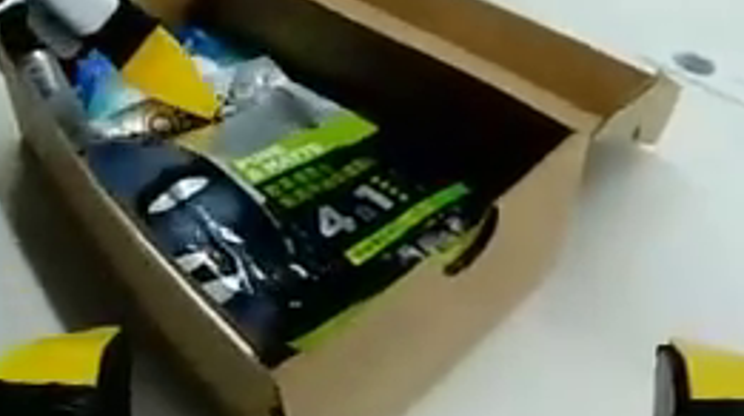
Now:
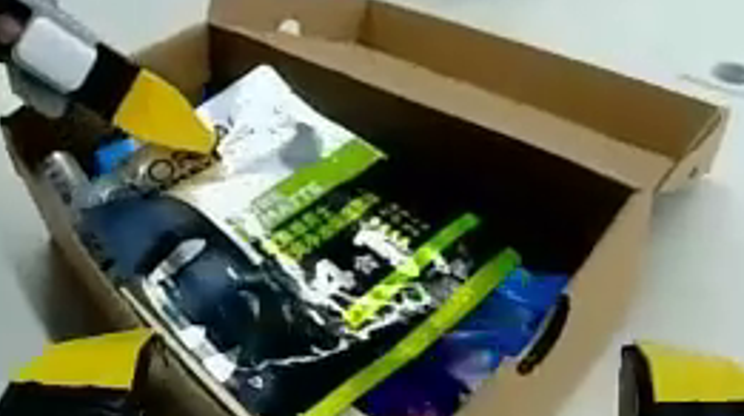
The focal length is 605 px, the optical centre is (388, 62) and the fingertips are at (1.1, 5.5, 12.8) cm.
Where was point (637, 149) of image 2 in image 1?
[587, 113]
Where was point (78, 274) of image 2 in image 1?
[46, 166]
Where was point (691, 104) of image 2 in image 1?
[637, 71]
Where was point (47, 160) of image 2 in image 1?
[28, 56]
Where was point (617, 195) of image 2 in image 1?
[555, 133]
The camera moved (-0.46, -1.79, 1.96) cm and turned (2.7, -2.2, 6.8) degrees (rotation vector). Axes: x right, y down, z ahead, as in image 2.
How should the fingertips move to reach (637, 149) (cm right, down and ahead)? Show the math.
Same point in image 1: (587, 113)
Lens distortion: too large to triangulate
Depth by eye ≈ 34.0 cm
Right of the camera ≈ 15.0 cm
Down from the camera ≈ 5.2 cm
From the fingertips = (right, down, depth) − fingertips = (15.0, 5.2, 34.0) − (1.1, 5.5, 12.8) = (13.9, -0.3, 21.2) cm
Would closing now pinch that exact spot? no
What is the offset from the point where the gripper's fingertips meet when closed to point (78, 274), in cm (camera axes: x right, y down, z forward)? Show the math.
Same point in image 1: (46, 166)
Lens distortion: too large to triangulate
Depth by eye ≈ 27.0 cm
Right of the camera ≈ -16.1 cm
Down from the camera ≈ 11.0 cm
From the fingertips = (right, down, depth) − fingertips = (-16.1, 11.0, 27.0) − (1.1, 5.5, 12.8) = (-17.2, 5.5, 14.2) cm
Would closing now pinch that exact spot? no
